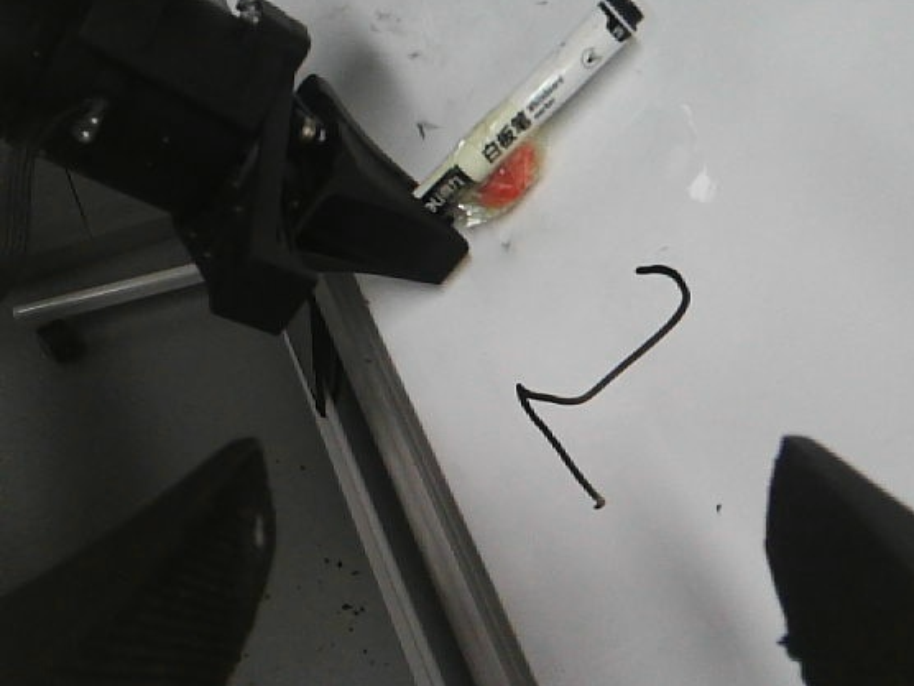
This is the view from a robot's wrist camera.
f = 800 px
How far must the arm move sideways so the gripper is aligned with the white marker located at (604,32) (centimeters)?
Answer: Right by 2.5 centimeters
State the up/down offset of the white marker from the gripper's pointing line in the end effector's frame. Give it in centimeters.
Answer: Up by 5.3 centimeters
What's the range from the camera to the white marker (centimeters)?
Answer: About 26.3 centimeters
